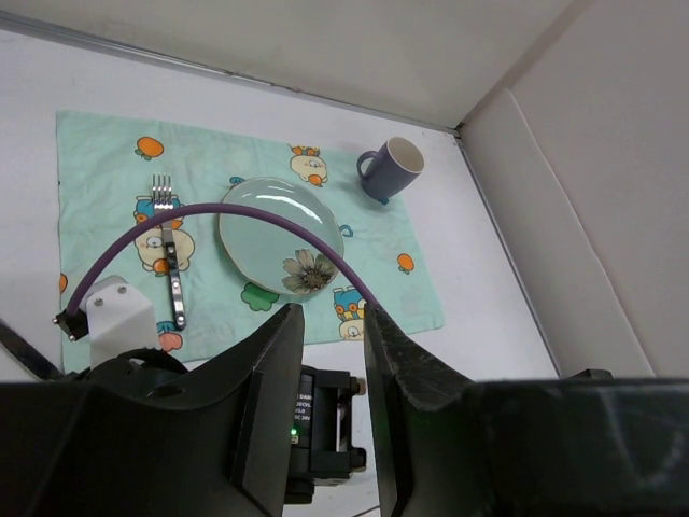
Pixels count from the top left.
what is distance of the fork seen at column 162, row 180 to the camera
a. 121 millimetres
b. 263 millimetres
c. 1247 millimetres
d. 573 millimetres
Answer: d
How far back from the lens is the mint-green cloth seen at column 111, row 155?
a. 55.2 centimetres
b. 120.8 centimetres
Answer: a
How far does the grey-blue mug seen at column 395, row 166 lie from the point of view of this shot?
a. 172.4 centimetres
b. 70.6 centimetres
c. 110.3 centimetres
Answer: b
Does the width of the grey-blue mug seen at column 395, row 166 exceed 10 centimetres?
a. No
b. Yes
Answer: a
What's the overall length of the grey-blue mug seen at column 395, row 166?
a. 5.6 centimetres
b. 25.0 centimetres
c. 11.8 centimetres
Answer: c
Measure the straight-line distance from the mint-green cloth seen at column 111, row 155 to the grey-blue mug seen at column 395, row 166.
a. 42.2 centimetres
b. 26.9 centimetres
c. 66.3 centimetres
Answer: a
